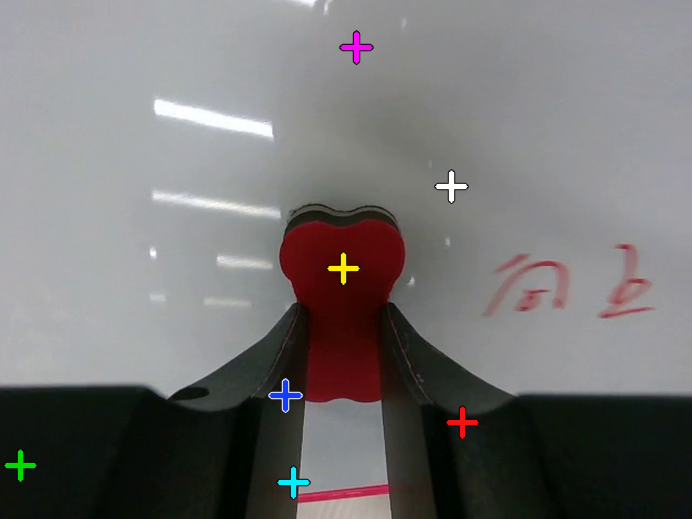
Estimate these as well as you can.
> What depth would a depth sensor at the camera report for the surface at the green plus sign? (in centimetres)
3.1 centimetres or so.
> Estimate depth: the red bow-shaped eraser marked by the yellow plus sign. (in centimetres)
Depth: 14.1 centimetres.
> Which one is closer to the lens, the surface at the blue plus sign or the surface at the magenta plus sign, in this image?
The surface at the blue plus sign is in front.
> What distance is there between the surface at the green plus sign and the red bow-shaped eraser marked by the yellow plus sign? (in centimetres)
I'd say 11.3 centimetres.
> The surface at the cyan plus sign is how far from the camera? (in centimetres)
Close to 9.8 centimetres.
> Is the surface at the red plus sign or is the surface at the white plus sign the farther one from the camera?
The surface at the white plus sign is farther.
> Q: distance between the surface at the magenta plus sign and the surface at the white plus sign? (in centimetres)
About 5.6 centimetres apart.
